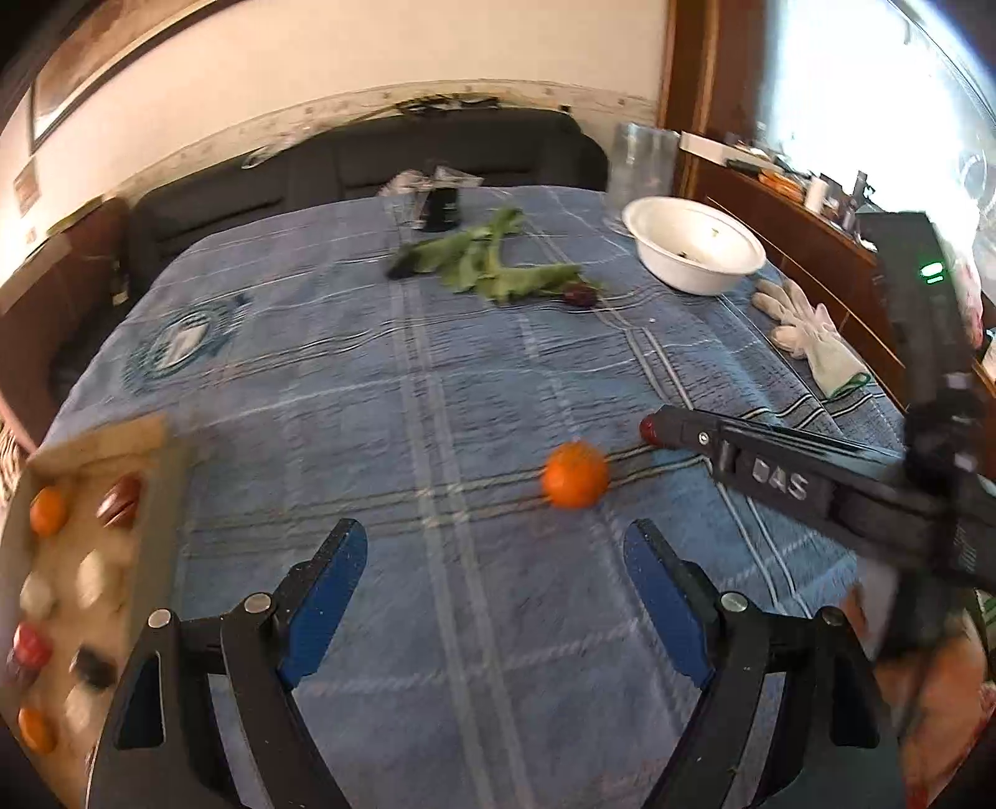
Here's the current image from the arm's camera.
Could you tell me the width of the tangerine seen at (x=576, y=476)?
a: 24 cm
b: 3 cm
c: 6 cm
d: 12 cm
b
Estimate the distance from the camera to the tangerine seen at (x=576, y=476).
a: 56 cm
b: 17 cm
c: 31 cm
b
